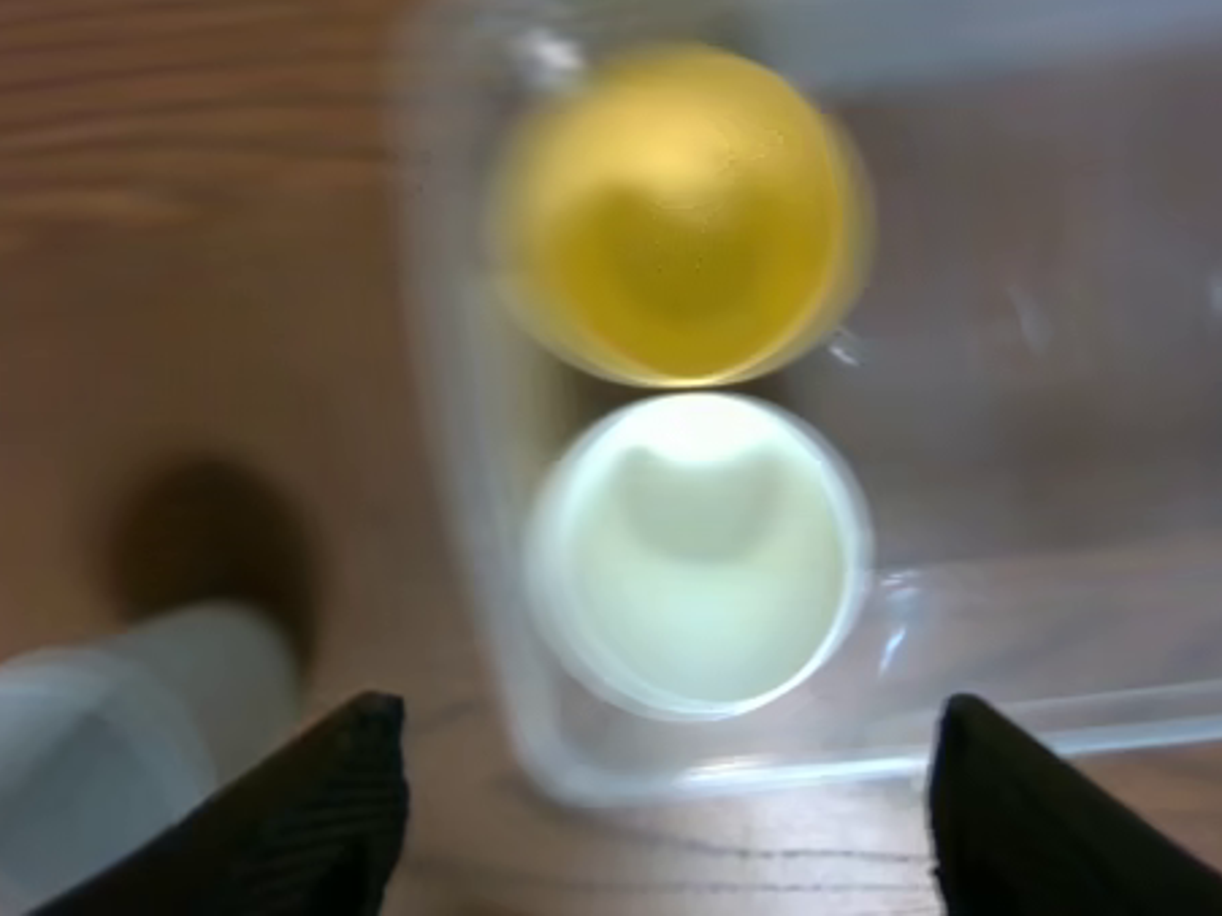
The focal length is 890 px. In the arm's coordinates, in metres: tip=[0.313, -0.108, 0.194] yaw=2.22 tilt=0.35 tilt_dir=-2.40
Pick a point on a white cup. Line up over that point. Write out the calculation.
White cup: at (115, 695)
Going straight down, the gripper lands at: (667, 530)
Gap right in the image ≈ -0.152 m
Gap up in the image ≈ -0.055 m
Image right, in the arm's axes = (cos(yaw), sin(yaw)) = (cos(2.22), sin(2.22)) = (-0.605, 0.797)
Image up, in the arm's axes = (-sin(yaw), cos(yaw)) = (-0.797, -0.605)
Move = gap right × image right + gap up × image up = -0.152 × (-0.605, 0.797) + (-0.055) × (-0.797, -0.605) = (0.136, -0.088) m
Target = tip + move = (0.313, -0.108) + (0.136, -0.088) = (0.449, -0.196) m
Length of the move = √(0.136² + (-0.088)²) = 0.162 m
Lined up before the move (within 0.02 m)? 0.162 ≥ 0.02, so no
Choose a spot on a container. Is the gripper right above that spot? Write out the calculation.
Container: at (1150, 388)
Going straight down, the gripper lands at: (667, 530)
Gap right in the image ≈ 0.156 m
Gap up in the image ≈ 0.032 m
Image right, in the arm's axes = (cos(yaw), sin(yaw)) = (cos(2.22), sin(2.22)) = (-0.605, 0.797)
Image up, in the arm's axes = (-sin(yaw), cos(yaw)) = (-0.797, -0.605)
Move = gap right × image right + gap up × image up = 0.156 × (-0.605, 0.797) + 0.032 × (-0.797, -0.605) = (-0.120, 0.105) m
Target = tip + move = (0.313, -0.108) + (-0.120, 0.105) = (0.193, -0.003) m
Length of the move = √((-0.120)² + 0.105²) = 0.159 m
Lined up (within 0.02 m)? 0.159 ≥ 0.02, so no
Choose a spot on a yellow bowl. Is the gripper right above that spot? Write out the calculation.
Yellow bowl: at (676, 199)
Going straight down, the gripper lands at: (667, 530)
Gap right in the image ≈ 0.001 m
Gap up in the image ≈ 0.077 m
Image right, in the arm's axes = (cos(yaw), sin(yaw)) = (cos(2.22), sin(2.22)) = (-0.605, 0.797)
Image up, in the arm's axes = (-sin(yaw), cos(yaw)) = (-0.797, -0.605)
Move = gap right × image right + gap up × image up = 0.001 × (-0.605, 0.797) + 0.077 × (-0.797, -0.605) = (-0.062, -0.046) m
Target = tip + move = (0.313, -0.108) + (-0.062, -0.046) = (0.251, -0.154) m
Length of the move = √((-0.062)² + (-0.046)²) = 0.077 m
Lined up (within 0.02 m)? 0.077 ≥ 0.02, so no
